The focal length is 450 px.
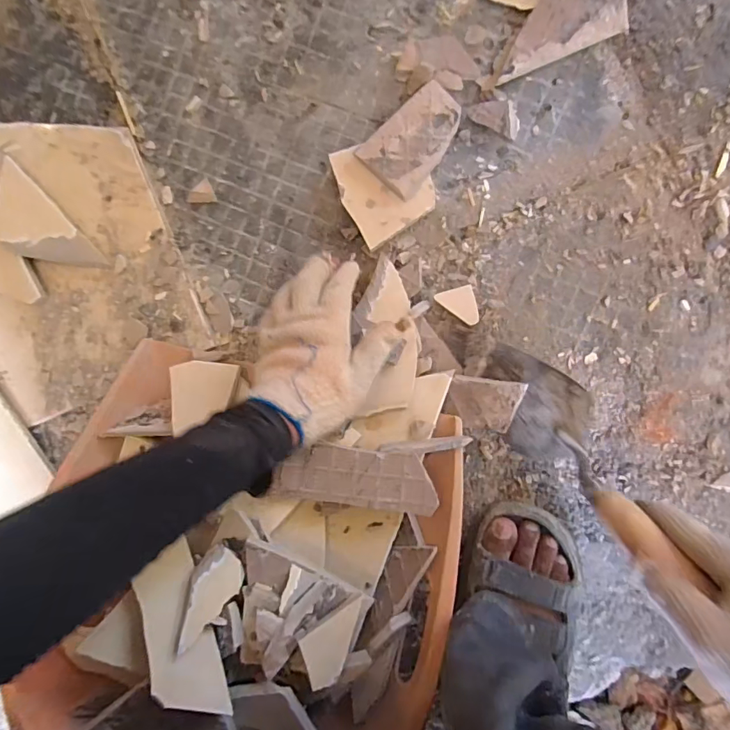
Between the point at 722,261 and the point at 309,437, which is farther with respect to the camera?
the point at 722,261

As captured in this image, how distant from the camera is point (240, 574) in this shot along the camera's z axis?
1.245ft

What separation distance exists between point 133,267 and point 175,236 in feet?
0.197

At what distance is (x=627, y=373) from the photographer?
45.6cm

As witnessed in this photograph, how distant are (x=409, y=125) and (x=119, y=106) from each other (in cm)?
33.8

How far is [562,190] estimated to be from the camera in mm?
451

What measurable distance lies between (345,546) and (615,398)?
1.018 feet

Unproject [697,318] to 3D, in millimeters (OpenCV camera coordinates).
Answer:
(326, -45, 443)

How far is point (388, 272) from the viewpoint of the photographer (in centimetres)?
45.8

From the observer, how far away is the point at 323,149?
483mm

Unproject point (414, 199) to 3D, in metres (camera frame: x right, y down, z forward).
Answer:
(0.051, -0.167, 0.458)

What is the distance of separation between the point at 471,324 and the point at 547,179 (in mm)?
164

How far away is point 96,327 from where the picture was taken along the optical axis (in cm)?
52.7

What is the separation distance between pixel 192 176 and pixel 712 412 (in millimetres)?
599

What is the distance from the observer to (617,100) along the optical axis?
43.8 centimetres

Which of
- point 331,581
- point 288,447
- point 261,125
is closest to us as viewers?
point 288,447

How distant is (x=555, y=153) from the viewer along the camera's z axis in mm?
450

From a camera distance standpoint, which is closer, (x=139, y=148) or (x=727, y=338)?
(x=727, y=338)

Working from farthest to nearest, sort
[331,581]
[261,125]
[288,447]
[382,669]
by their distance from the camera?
[261,125] → [382,669] → [331,581] → [288,447]

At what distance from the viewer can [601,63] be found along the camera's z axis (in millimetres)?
438

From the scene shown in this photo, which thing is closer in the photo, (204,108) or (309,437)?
(309,437)

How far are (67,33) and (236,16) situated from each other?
0.207 metres

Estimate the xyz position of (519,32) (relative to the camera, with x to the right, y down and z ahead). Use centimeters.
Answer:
(15.1, -32.5, 43.9)
